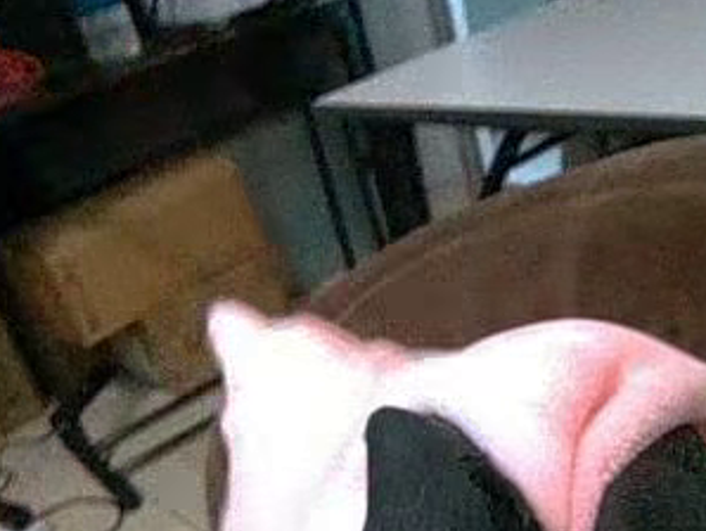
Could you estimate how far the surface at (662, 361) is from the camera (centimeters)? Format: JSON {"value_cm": 9.0}
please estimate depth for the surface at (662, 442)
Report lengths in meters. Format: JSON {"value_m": 0.080}
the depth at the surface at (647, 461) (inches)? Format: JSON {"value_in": 3.0}
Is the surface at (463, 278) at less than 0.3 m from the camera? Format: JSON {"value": false}
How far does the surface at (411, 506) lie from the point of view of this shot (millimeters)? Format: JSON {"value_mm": 72}
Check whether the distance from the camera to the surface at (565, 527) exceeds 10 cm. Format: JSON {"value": false}
